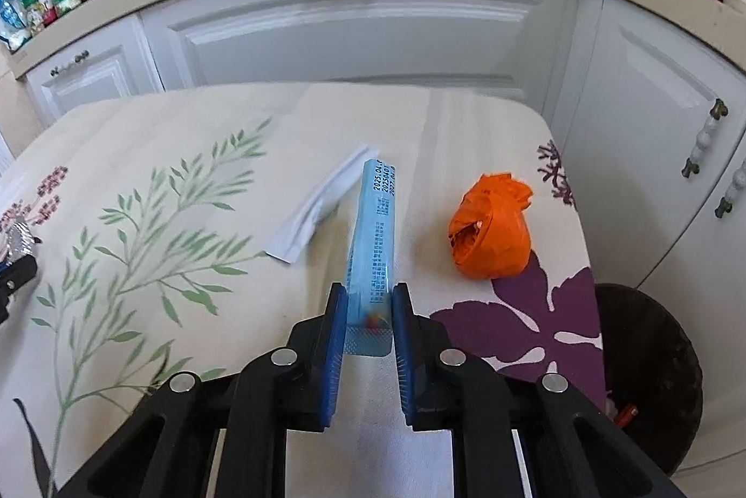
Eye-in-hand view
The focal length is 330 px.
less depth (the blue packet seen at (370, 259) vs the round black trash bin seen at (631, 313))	the blue packet
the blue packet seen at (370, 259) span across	0.7 in
